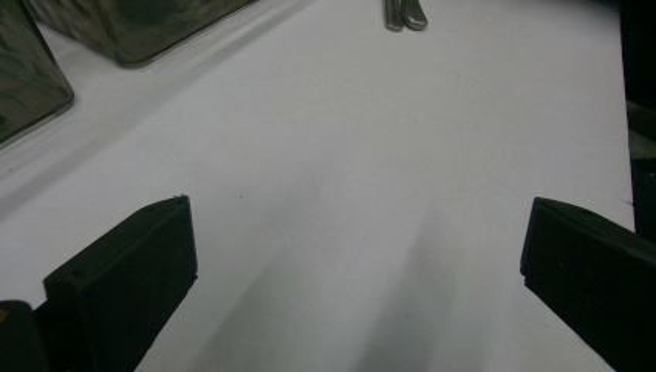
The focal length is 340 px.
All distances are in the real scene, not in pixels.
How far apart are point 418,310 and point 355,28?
0.642 feet

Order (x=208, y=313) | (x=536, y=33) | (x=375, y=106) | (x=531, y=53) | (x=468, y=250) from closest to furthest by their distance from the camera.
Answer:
(x=208, y=313), (x=468, y=250), (x=375, y=106), (x=531, y=53), (x=536, y=33)

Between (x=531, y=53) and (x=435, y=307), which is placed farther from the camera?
(x=531, y=53)

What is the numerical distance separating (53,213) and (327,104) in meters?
0.132

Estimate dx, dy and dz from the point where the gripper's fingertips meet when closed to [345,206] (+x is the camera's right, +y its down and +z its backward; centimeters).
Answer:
(-0.2, 0.3, -3.4)

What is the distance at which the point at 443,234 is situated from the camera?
0.144 m

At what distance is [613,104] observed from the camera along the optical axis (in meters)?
0.225

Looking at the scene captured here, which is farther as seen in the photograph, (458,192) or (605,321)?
(458,192)

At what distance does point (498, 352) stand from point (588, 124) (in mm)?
167

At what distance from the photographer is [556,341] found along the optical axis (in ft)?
0.403

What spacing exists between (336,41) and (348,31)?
0.017m

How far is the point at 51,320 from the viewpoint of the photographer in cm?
5.3

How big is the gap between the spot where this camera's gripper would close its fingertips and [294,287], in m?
0.039

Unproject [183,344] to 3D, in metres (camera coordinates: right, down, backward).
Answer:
(-0.046, 0.051, -0.107)

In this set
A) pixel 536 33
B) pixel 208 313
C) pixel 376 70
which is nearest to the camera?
pixel 208 313

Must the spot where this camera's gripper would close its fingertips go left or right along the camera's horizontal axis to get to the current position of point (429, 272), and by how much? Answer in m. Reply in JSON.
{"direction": "right", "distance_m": 0.030}

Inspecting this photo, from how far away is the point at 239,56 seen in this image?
20.1 cm

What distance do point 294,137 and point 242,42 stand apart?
0.087 meters

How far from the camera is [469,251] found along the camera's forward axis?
0.141 metres

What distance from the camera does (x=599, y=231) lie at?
66 millimetres

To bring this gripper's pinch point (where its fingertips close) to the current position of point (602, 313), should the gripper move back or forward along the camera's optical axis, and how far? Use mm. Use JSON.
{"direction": "back", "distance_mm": 48}

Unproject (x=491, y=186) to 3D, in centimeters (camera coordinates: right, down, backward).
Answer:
(8.1, 0.1, -16.5)

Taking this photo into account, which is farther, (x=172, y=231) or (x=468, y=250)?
(x=468, y=250)

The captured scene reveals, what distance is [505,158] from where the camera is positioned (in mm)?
178

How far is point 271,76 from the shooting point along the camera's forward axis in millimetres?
193

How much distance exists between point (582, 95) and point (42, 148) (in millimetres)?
313

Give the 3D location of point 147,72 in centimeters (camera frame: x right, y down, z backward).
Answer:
(-9.8, -6.2, -18.3)
